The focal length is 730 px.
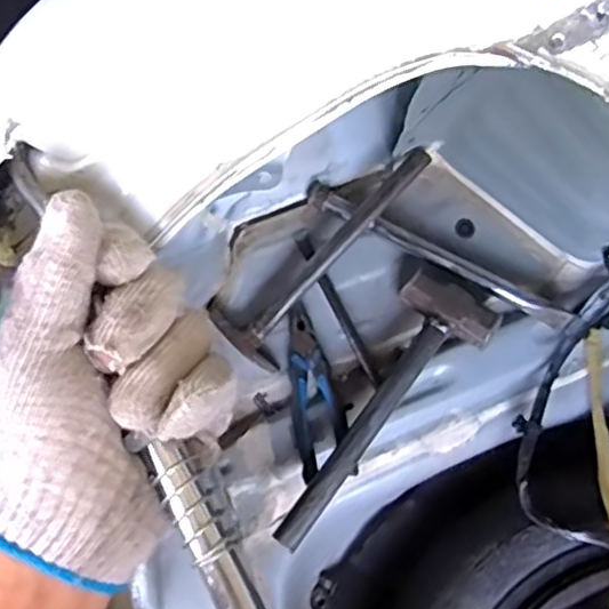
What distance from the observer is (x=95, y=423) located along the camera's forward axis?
0.265 meters

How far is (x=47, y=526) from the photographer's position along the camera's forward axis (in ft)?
0.841

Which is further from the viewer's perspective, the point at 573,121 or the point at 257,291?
the point at 257,291

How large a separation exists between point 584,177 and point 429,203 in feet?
0.577

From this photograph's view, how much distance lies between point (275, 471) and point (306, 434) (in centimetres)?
5.4

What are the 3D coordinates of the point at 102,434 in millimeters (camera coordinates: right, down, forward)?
(-73, 47, 266)

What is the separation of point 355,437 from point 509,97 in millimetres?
375

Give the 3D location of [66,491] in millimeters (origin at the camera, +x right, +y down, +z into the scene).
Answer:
(-83, 65, 257)

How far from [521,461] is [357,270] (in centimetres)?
26.9

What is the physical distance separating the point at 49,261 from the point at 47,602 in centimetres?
12.4

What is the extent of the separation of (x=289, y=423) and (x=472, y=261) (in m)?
0.274

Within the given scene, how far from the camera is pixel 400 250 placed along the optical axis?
82.6 cm

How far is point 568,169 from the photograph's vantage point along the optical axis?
2.485 ft

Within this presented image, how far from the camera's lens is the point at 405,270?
0.823m

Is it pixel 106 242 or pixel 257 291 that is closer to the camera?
pixel 106 242

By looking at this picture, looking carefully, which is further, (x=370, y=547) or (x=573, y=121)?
(x=370, y=547)

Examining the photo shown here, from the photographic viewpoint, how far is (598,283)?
818 mm

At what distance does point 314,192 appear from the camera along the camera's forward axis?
2.771ft

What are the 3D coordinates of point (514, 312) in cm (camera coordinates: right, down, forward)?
(23.4, 0.9, 81.4)

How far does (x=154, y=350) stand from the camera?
0.272m

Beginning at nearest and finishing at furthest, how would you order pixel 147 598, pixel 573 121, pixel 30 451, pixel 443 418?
pixel 30 451 → pixel 147 598 → pixel 573 121 → pixel 443 418

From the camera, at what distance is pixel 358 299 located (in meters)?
0.825

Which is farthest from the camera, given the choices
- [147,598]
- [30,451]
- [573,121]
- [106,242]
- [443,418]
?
[443,418]
